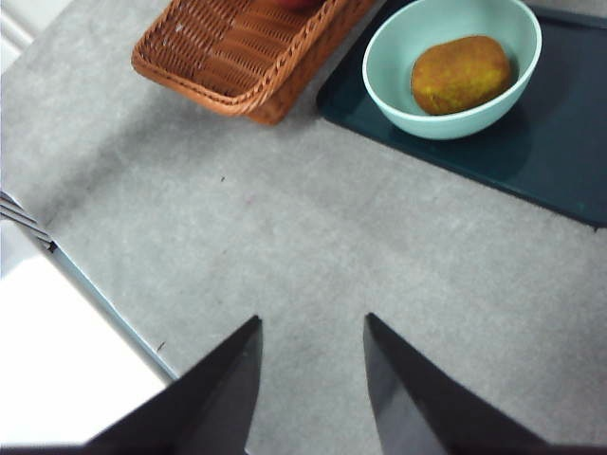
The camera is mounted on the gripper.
| closest to end effector among the wicker basket at (238, 48) and the brown oval fruit at (460, 75) | The brown oval fruit |
| axial distance tip to the mint-green bowl at (398, 57) | 27 cm |
| tool tip to the dark rectangular plate at (560, 142) | 27 cm |
| Image-frame vertical shift to point the gripper at the mint-green bowl at (398, 57) | Up |
